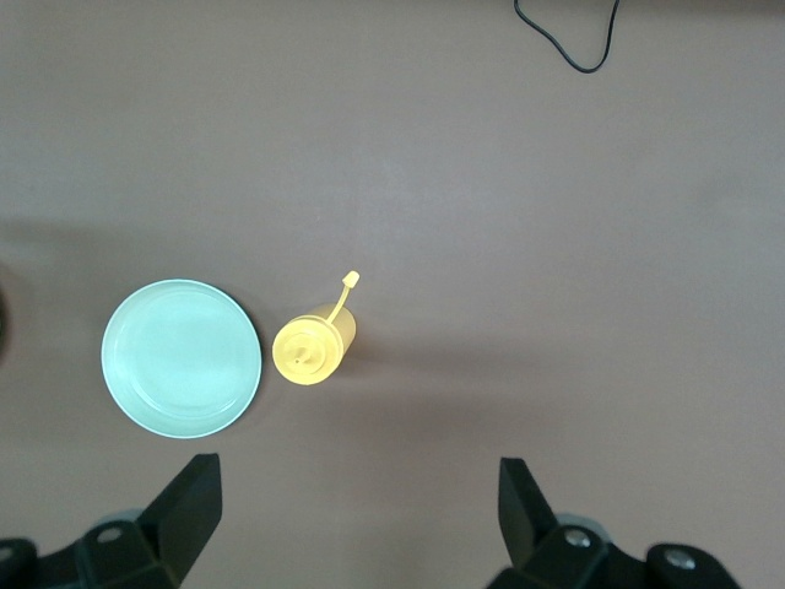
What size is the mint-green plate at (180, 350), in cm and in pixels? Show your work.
Actual size ≈ 19.6 cm
Edge pixels: (102, 358), (261, 358)
Size in pixels = 261 - 102 = 159 px
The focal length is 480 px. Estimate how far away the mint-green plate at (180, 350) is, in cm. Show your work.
Distance from the camera = focal length · actual size / size in pixels = 480 · 19.6 / 159 = 59.2 cm
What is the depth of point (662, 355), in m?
0.597
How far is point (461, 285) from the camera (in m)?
0.593
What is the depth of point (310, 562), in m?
0.624
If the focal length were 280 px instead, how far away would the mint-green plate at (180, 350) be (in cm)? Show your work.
Distance from the camera = focal length · actual size / size in pixels = 280 · 19.6 / 159 = 34.5 cm
